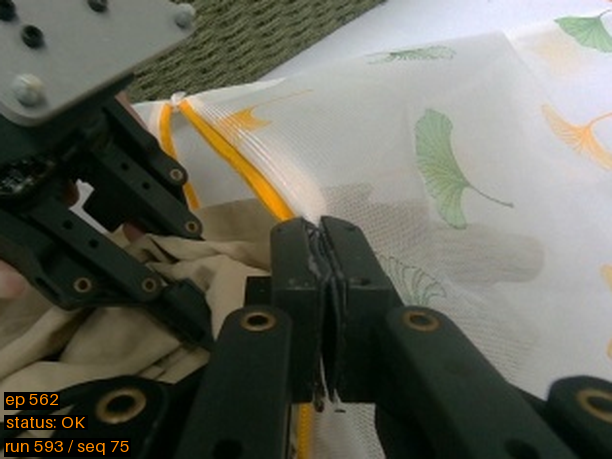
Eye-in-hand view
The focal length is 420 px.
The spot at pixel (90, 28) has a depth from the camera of 10 cm.
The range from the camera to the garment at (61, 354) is 16 cm.
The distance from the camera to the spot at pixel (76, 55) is 9 cm.
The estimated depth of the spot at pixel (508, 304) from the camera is 23 cm.
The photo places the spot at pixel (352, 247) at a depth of 9 cm.
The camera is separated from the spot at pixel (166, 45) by 11 cm.
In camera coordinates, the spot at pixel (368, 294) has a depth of 8 cm.
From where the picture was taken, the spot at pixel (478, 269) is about 24 cm away.
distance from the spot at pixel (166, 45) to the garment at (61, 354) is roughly 13 cm
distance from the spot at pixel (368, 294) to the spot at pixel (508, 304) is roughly 18 cm
